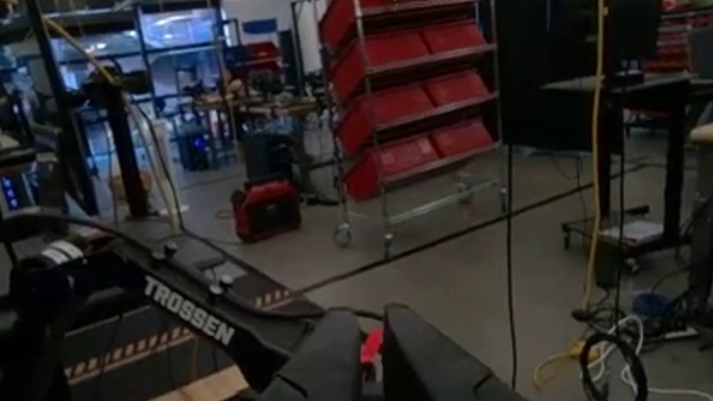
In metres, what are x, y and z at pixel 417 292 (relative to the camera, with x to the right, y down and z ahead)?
(0.327, 0.507, 3.089)

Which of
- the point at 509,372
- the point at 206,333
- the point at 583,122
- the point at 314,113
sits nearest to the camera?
the point at 206,333

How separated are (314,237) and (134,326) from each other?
64.97 inches

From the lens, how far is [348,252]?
3.768 metres

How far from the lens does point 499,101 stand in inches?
158.82

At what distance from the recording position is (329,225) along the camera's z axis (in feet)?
14.341

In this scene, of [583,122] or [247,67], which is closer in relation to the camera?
[583,122]

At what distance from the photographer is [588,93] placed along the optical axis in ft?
10.210

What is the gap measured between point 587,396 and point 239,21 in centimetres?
453.7

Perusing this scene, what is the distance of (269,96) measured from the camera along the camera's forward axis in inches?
203.14

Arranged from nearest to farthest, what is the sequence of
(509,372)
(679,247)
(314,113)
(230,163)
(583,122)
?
(509,372) < (679,247) < (583,122) < (314,113) < (230,163)

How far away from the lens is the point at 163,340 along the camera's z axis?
2.593 metres

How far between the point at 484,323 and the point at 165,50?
410.3 centimetres

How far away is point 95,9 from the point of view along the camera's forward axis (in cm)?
529.0

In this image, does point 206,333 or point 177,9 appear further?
point 177,9

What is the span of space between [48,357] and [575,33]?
3338 millimetres

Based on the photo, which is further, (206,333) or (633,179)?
(633,179)

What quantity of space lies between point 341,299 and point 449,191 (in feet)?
5.133

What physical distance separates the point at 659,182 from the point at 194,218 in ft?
11.422

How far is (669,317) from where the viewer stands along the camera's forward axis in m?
2.525

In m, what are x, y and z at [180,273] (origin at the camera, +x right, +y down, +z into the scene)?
(-0.159, 0.066, 0.490)

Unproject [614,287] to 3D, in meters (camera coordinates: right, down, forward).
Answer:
(1.263, 0.432, 2.848)

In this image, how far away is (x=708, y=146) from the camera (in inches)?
99.44
